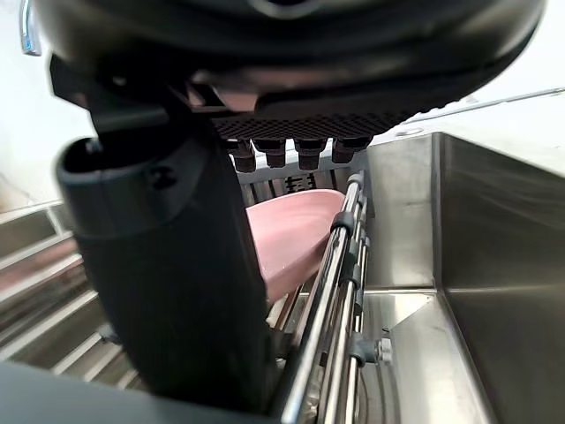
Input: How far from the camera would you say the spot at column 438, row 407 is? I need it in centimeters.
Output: 24.4 centimeters
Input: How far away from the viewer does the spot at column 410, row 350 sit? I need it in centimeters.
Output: 30.4 centimeters
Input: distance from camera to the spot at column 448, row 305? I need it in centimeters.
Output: 33.1 centimeters
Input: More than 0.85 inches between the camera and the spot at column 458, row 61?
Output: yes
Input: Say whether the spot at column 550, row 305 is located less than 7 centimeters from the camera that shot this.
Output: no
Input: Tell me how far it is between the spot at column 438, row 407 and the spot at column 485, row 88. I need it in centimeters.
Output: 40.9 centimeters
